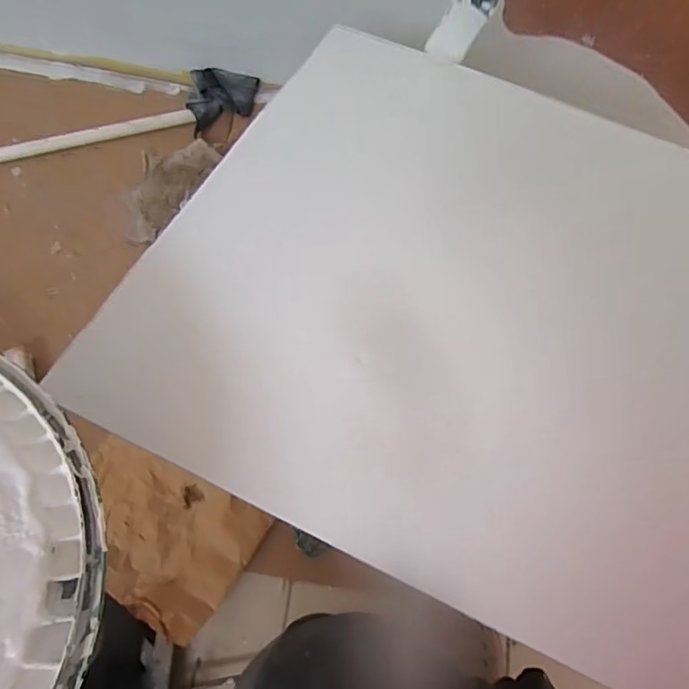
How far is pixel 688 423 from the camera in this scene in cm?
35.6

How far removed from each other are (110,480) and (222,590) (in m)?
0.213

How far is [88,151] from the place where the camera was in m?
0.841

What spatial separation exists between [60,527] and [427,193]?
1.278ft

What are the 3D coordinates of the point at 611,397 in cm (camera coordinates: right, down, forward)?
(20.9, 4.2, 37.8)

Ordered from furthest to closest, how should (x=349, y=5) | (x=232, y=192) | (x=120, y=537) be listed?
(x=349, y=5) > (x=120, y=537) > (x=232, y=192)

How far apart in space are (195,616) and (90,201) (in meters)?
0.658

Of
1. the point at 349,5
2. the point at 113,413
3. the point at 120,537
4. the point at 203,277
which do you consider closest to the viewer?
the point at 113,413

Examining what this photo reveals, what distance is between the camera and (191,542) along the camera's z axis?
2.186 ft

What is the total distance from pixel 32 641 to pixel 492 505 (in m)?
0.274

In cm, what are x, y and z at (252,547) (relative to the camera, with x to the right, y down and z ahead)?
(-12.4, 27.5, 66.7)

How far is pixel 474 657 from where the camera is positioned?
0.585 m

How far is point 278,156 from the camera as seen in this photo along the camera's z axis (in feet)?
1.599

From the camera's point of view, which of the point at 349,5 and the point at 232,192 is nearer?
the point at 232,192

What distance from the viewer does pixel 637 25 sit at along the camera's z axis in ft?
1.001

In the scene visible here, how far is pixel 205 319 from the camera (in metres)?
0.391

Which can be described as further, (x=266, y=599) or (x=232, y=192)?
(x=266, y=599)

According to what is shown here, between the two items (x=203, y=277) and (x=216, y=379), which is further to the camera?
(x=203, y=277)

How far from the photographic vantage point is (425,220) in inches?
18.04

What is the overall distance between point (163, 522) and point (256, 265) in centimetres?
41.4

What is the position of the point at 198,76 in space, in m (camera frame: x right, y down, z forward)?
(-0.246, -0.454, 0.890)

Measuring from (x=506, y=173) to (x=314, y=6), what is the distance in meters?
0.551

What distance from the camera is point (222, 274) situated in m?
0.417
